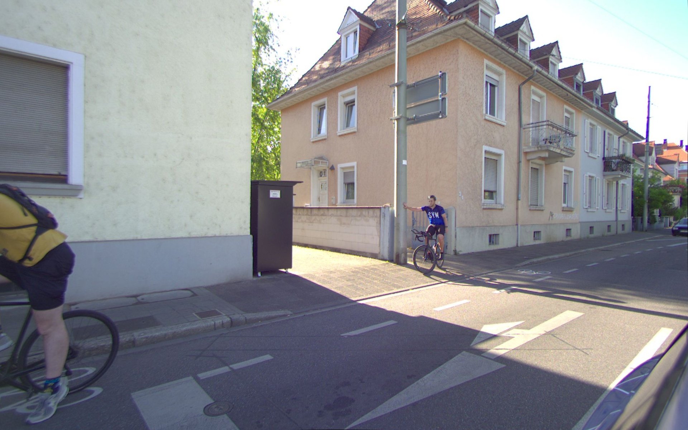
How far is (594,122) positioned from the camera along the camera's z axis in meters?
22.2

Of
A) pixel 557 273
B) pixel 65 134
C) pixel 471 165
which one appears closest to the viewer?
pixel 65 134

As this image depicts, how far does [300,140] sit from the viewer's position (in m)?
19.4

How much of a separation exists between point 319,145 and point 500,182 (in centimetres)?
869

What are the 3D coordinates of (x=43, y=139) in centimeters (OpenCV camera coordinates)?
(-435, -102, 524)

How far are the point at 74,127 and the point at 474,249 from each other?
11.8 m

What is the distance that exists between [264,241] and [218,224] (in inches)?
41.6

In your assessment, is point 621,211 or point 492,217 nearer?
point 492,217

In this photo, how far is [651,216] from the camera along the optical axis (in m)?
32.3

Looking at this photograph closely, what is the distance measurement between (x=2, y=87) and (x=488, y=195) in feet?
46.6

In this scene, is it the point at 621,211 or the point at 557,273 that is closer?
the point at 557,273

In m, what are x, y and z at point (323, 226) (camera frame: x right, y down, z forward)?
(-0.54, 0.51, 12.22)

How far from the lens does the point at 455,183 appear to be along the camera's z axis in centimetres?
1222

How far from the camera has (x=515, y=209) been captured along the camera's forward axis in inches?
586

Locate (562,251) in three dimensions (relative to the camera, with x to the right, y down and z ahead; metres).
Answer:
(8.35, 1.44, 13.32)

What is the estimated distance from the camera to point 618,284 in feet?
25.0

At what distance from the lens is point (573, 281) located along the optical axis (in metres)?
7.92

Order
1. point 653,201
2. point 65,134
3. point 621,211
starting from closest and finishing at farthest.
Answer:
1. point 65,134
2. point 621,211
3. point 653,201

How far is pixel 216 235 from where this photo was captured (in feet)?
22.0

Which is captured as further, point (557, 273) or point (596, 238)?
point (596, 238)

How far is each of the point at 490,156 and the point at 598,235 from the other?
12975 mm

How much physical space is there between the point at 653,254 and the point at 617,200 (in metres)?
14.5

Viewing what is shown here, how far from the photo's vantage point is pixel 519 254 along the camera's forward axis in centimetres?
1210
